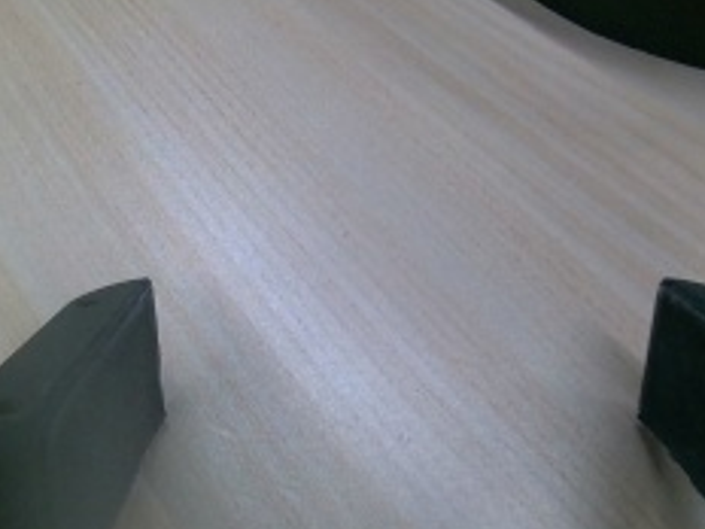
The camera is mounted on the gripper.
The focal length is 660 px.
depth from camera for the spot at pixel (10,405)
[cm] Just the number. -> 6.0
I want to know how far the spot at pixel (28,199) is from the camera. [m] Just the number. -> 0.123
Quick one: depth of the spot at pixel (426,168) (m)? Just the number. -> 0.127
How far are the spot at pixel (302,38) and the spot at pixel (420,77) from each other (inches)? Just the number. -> 1.1
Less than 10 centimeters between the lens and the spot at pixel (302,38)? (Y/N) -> N.
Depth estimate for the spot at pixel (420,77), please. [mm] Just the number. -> 139
